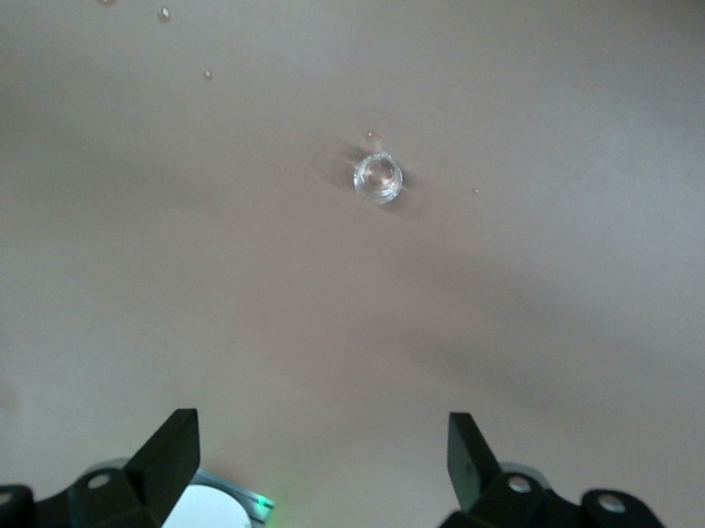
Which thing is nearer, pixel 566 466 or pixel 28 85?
pixel 28 85

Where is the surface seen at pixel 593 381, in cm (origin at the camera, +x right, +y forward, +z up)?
(30.6, 54.5, -14.9)

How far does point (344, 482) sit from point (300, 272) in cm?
33.7

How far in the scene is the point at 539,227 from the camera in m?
0.487

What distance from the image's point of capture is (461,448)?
0.130m

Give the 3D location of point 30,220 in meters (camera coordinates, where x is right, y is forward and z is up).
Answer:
(-0.413, 0.537, 0.058)

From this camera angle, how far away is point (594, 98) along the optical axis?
0.440m

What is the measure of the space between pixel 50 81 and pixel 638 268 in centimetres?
71.0

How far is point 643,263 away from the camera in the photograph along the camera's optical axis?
0.492 meters

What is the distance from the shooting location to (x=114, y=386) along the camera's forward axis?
0.611 m

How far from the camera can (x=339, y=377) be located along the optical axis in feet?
1.884

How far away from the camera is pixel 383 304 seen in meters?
0.534

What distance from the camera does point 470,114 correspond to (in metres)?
0.455

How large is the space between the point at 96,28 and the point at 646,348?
0.739 m

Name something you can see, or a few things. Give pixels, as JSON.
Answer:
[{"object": "small glass", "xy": [378, 177]}]

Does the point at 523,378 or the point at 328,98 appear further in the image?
the point at 523,378

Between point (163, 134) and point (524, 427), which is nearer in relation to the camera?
point (163, 134)

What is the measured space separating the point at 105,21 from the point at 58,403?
1.735 feet
